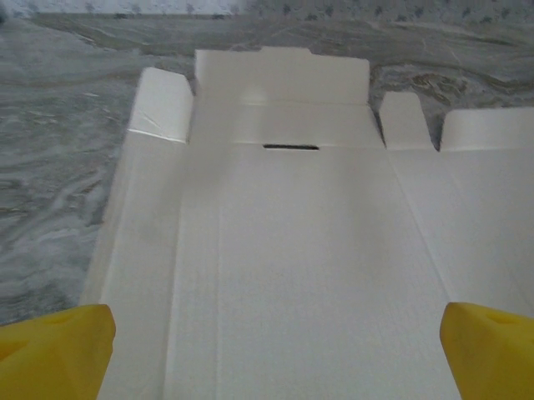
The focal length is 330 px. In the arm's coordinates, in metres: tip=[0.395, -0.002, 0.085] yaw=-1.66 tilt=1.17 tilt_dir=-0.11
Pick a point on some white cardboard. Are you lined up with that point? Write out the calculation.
White cardboard: at (259, 272)
Spot straight below the gripper: (268, 380)
Offset right in the picture ≈ -0.006 m
Offset up in the picture ≈ 0.052 m
Picture right, in the arm's axes = (cos(yaw), sin(yaw)) = (cos(-1.66), sin(-1.66)) = (-0.089, -0.996)
Picture up, in the arm's axes = (-sin(yaw), cos(yaw)) = (0.996, -0.089)
Move = offset right × picture right + offset up × picture up = -0.006 × (-0.089, -0.996) + 0.052 × (0.996, -0.089) = (0.052, 0.001) m
Goal = tip + move = (0.395, -0.002) + (0.052, 0.001) = (0.447, -0.001) m
Length of the move = √(0.052² + 0.001²) = 0.052 m
Lined up (within 0.02 m)? 0.052 ≥ 0.02, so no
